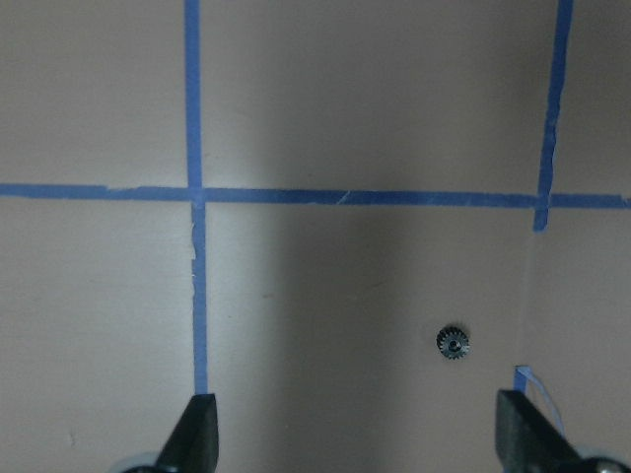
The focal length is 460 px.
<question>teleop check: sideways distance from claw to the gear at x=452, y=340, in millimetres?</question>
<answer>84 millimetres to the right</answer>
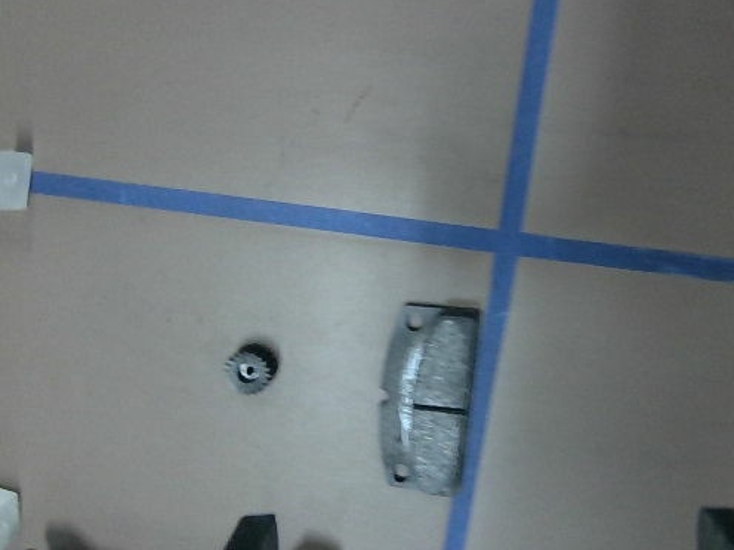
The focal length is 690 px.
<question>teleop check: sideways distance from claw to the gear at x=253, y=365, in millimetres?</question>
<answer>93 millimetres to the left</answer>
